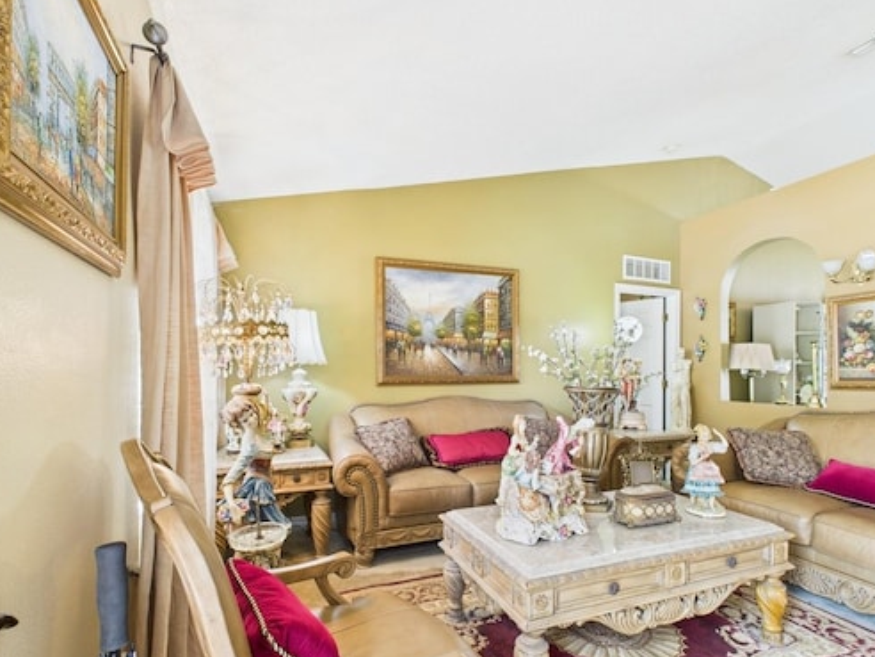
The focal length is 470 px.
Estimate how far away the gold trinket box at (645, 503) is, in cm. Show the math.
Endpoints: (611, 510), (676, 501)
True size: about 30.5 cm
Size in pixels = sqrt((676 - 611)^2 + (510 - 501)^2) = 66 px
Depth = focal length * true size / size in pixels = 470 * 30.5 / 66 = 217.2 cm
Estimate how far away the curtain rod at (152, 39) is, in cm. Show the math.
Endpoints: (160, 22), (160, 64)
True size: about 12.1 cm
Size in pixels = 64 - 22 = 42 px
Depth = focal length * true size / size in pixels = 470 * 12.1 / 42 = 135.4 cm
